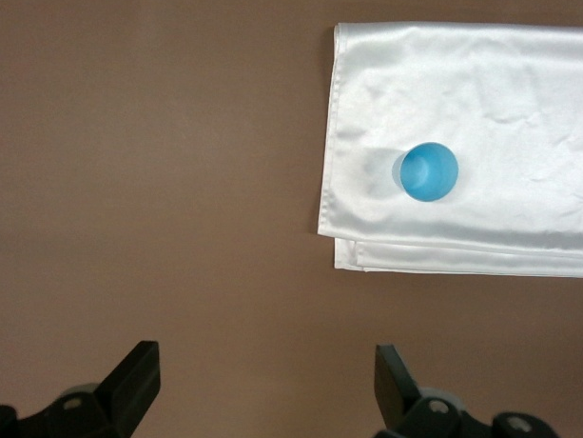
Measured point to point, the cloth located at [478, 141] and the blue cup located at [429, 170] are 13.8 centimetres apart.
The distance from the spot at [166, 207] to the spot at [469, 228] is 46.4 centimetres.
Compared with the blue cup located at [429, 170], the cloth located at [478, 141] is farther from the lens by 7.6 centimetres.
As the crow flies, the spot at [9, 181] to the spot at [479, 268] is 74.4 centimetres.
The distance from the camera to the spot at [9, 181] comes out to 57.6 centimetres.
Out of the spot at [74, 169] and the spot at [129, 416], the one further from the camera is the spot at [74, 169].
The distance from the spot at [485, 94] to the spot at [74, 169] is 63.0 centimetres.
